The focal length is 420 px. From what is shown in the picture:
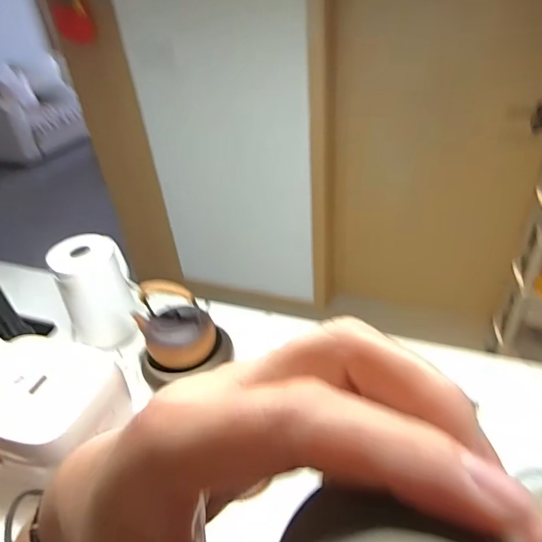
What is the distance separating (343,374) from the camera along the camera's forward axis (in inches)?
4.12

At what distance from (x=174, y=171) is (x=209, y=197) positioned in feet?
0.718

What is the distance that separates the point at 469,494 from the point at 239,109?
6.791 ft

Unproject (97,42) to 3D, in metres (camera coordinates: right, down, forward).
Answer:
(-0.777, -1.021, 1.862)

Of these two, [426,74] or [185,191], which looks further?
[185,191]

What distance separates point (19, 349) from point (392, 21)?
163.6 cm

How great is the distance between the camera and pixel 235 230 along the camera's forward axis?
227.2 cm

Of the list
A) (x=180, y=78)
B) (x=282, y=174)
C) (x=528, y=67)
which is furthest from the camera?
(x=282, y=174)

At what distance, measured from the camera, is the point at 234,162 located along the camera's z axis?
2110 mm

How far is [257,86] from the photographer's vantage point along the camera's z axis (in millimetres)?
1895

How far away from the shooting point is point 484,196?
1768mm

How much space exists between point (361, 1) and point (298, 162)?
0.715m

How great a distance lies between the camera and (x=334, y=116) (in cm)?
181.9

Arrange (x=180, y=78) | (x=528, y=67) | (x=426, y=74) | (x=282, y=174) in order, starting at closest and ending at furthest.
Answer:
1. (x=528, y=67)
2. (x=426, y=74)
3. (x=180, y=78)
4. (x=282, y=174)

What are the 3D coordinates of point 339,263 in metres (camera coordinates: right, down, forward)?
(0.358, -0.039, 2.164)

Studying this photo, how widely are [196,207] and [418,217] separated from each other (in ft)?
3.692

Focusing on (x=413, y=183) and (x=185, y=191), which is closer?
(x=413, y=183)

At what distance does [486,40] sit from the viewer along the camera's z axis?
1.512m

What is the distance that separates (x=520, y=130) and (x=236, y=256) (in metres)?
1.434

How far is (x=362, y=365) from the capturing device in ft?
0.337

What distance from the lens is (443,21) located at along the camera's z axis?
5.022 ft

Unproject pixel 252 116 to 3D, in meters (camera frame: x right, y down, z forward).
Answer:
(-0.090, -0.734, 1.984)

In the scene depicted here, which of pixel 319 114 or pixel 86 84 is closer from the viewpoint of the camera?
pixel 319 114
